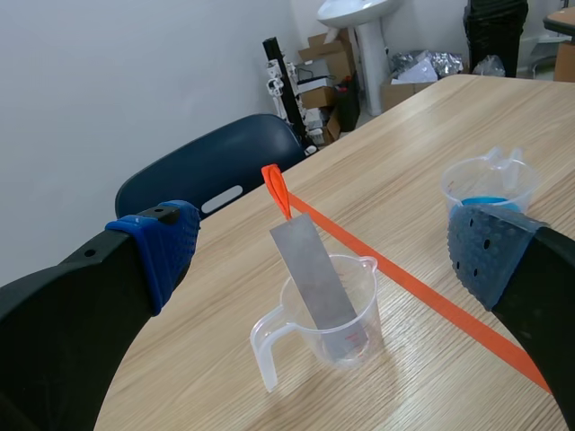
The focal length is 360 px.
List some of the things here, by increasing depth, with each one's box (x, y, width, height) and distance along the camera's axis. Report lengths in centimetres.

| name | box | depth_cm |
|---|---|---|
| clear plastic measuring cup | [251, 255, 132, 136] | 31.4 |
| orange tape strip | [290, 193, 260, 199] | 32.0 |
| clear plastic measuring cup | [441, 147, 98, 69] | 41.1 |
| dark blue chair | [116, 114, 189, 104] | 81.3 |
| clear plastic bag | [473, 56, 33, 21] | 205.2 |
| white pedestal sink | [317, 0, 85, 116] | 212.7 |
| cardboard box | [310, 109, 31, 39] | 231.5 |
| cardboard box | [381, 80, 54, 31] | 233.1 |
| cardboard box | [300, 86, 36, 24] | 235.0 |
| cardboard box | [299, 30, 57, 53] | 246.4 |

